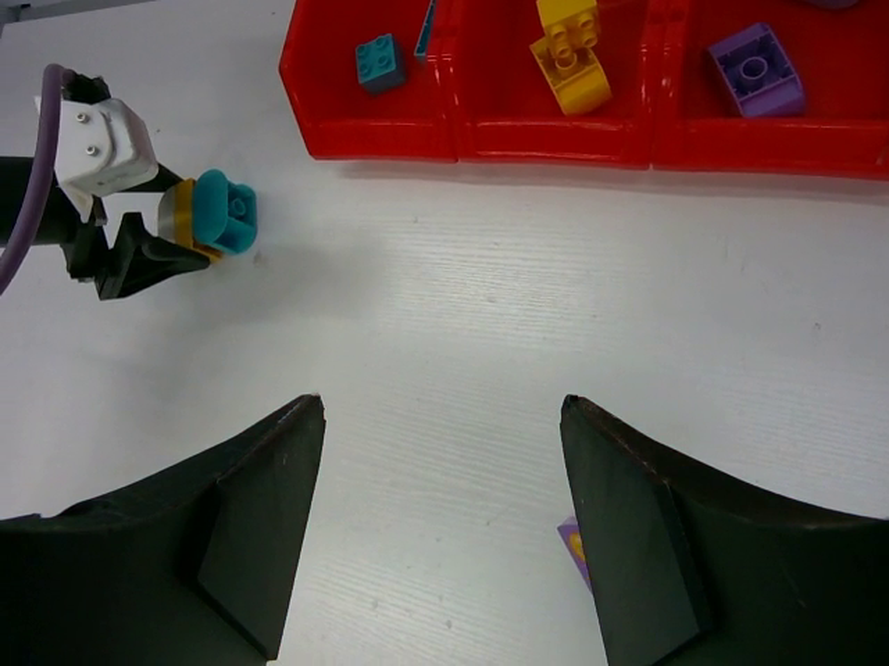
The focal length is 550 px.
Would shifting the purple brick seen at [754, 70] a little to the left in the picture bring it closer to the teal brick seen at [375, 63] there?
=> Yes.
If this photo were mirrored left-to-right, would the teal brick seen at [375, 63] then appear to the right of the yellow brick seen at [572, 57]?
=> Yes.
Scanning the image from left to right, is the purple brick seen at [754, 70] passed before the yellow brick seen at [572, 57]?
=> No.
